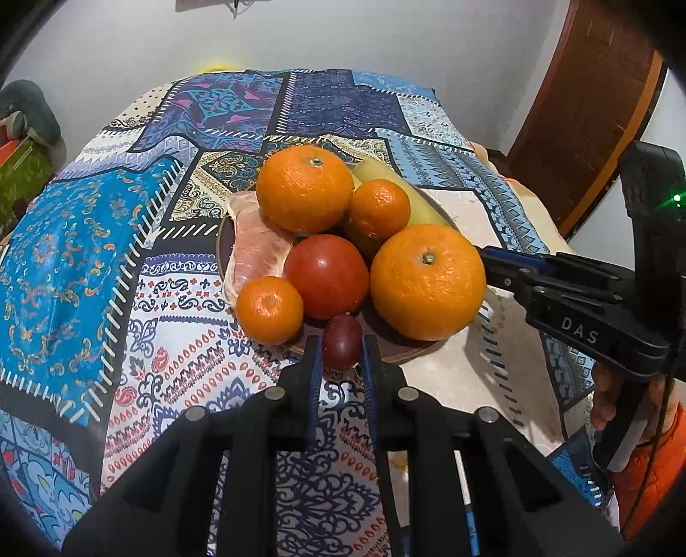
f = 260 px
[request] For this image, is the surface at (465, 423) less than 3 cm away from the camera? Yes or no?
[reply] No.
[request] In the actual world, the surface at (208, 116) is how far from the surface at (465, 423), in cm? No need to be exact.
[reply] ~41 cm
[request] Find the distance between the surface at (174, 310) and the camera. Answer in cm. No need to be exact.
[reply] Approximately 14 cm.
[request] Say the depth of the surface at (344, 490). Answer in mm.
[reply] Approximately 105 mm.
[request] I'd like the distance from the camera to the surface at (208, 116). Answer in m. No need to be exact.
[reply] Around 0.28 m.
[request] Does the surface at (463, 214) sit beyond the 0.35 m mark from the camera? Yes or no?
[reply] No.
